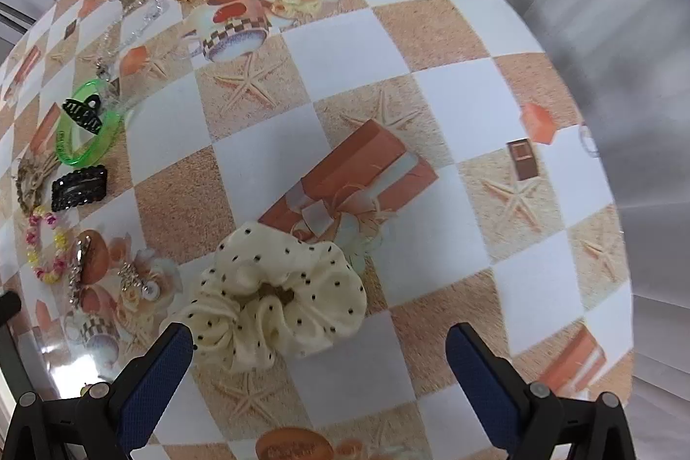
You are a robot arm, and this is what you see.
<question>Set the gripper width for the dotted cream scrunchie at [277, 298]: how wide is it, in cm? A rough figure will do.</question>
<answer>Roughly 7 cm.</answer>
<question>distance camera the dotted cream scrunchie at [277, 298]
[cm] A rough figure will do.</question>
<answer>Roughly 14 cm.</answer>
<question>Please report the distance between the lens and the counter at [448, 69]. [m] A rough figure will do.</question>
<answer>Roughly 0.16 m.</answer>
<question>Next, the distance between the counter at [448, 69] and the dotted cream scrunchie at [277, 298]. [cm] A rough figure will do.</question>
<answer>Roughly 18 cm.</answer>
